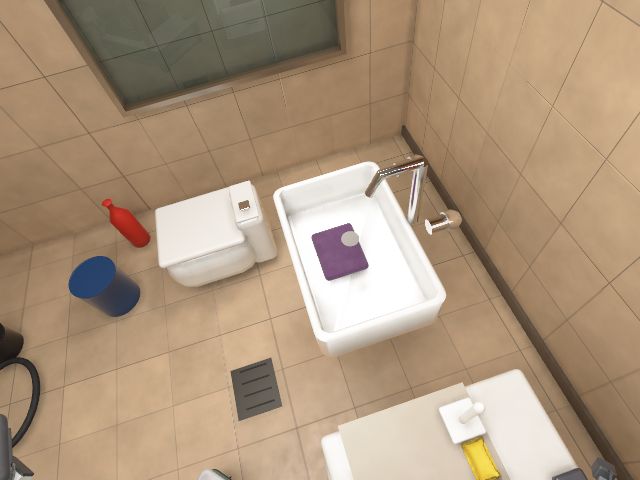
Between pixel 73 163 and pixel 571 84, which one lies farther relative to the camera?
pixel 73 163

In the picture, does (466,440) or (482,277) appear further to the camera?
(482,277)

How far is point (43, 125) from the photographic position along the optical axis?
2070 mm

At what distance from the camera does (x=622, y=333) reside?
1398 millimetres

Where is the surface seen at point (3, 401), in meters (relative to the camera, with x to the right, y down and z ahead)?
(-1.759, 0.898, 2.147)

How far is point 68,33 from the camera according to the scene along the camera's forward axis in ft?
5.512

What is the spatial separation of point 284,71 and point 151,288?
5.039 ft

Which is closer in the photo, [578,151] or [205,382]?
[578,151]

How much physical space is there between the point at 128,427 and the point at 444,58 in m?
2.519

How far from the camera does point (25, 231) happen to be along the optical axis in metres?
2.611

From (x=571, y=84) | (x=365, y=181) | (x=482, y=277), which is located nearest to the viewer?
(x=571, y=84)

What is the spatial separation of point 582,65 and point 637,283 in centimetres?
72.6

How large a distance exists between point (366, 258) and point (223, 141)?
1387 mm

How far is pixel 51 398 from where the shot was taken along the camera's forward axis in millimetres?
2125

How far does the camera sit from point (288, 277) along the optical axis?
2.362m

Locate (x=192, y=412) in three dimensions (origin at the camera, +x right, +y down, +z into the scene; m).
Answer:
(-0.661, 0.894, 2.001)

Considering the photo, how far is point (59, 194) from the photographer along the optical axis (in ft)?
8.045

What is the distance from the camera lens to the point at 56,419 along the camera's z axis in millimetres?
2061

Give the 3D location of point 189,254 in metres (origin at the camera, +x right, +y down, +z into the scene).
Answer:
(-0.698, 0.078, 2.064)

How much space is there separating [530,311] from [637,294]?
0.697 meters

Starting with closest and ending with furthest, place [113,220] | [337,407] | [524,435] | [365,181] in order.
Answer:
[524,435] < [365,181] < [337,407] < [113,220]

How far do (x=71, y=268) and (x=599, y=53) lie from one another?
297.3 centimetres

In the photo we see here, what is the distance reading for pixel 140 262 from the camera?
8.358 ft
